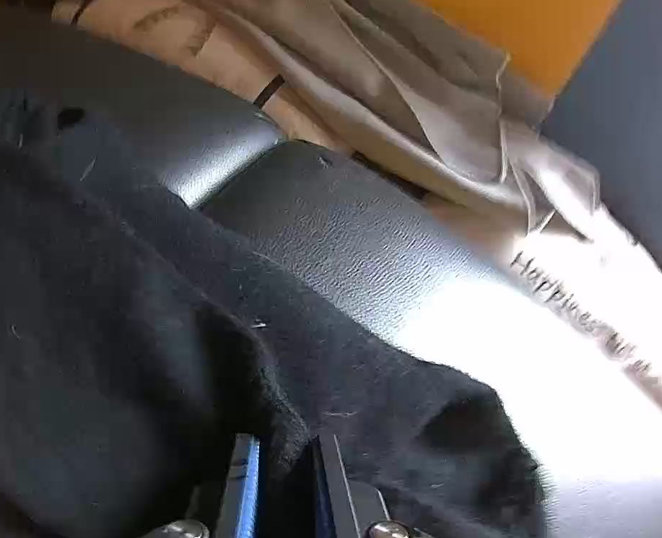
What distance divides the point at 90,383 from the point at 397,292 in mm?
151

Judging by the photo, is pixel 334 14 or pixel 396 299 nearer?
pixel 396 299

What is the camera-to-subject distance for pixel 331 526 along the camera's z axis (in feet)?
0.250

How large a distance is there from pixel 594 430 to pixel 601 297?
0.982 ft

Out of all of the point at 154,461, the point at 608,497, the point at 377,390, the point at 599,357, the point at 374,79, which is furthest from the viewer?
the point at 374,79

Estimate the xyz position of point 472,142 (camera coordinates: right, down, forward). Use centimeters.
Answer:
(17.0, -15.3, 49.8)

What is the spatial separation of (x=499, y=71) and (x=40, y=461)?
0.654m

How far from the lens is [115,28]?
1.524ft

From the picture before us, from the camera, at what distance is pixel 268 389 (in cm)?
12.1

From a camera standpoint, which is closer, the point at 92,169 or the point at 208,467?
the point at 208,467

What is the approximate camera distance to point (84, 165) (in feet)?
0.527

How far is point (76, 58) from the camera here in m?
0.248

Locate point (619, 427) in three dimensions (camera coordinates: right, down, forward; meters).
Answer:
(0.193, 0.095, 0.233)

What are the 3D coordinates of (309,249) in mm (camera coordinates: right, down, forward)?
(-11, -10, 218)

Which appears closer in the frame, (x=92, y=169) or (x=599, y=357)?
(x=92, y=169)

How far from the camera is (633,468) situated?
218 mm

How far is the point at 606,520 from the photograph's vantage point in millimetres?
189

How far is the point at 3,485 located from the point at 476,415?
163 mm

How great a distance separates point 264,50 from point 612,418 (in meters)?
0.514

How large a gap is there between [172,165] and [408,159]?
1.027ft

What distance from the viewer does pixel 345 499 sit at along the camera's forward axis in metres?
0.084

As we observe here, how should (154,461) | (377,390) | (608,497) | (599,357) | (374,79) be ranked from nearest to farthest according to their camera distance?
1. (154,461)
2. (377,390)
3. (608,497)
4. (599,357)
5. (374,79)

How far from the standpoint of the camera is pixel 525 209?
46.0 centimetres
